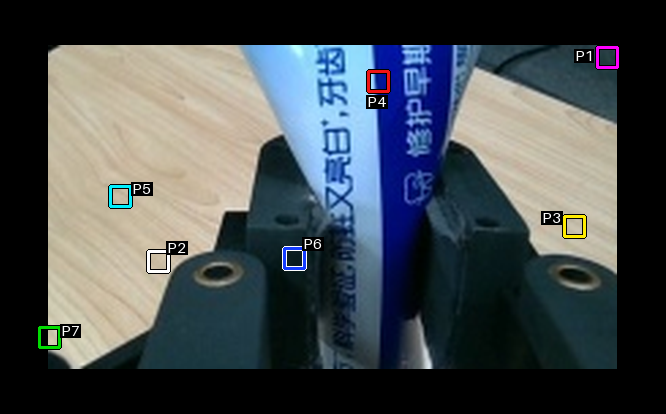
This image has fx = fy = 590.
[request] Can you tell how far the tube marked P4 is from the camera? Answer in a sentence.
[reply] Looking through the camera, the tube marked P4 is about 3.0 in away.
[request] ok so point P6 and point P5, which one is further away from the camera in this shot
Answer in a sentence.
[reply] Of the pair point P6 and point P5, the one farther out is point P5.
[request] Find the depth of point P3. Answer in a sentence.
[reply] The range from the camera to point P3 is 15.4 in.
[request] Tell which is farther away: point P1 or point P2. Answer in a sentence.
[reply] Of point P1 and point P2, the one with the larger depth is point P1.
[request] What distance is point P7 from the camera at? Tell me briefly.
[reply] Measured from the camera, point P7 is 14.9 in away.
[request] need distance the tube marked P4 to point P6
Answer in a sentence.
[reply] Point P6 lies at a distance from the tube marked P4 of about 1.0 in.
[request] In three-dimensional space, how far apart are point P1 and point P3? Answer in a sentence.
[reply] Going straight from point P1 to point P3 covers 47.3 in.
